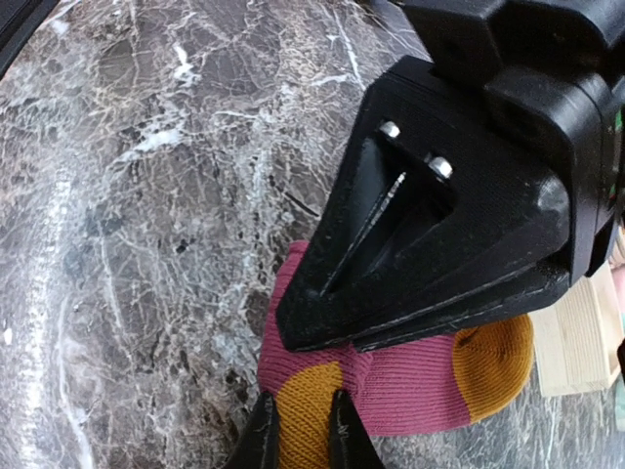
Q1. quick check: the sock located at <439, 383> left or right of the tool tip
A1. right

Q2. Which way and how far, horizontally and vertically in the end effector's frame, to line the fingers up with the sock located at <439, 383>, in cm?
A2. right 6.0 cm, down 2.7 cm

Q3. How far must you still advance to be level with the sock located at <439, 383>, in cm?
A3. 2.6 cm

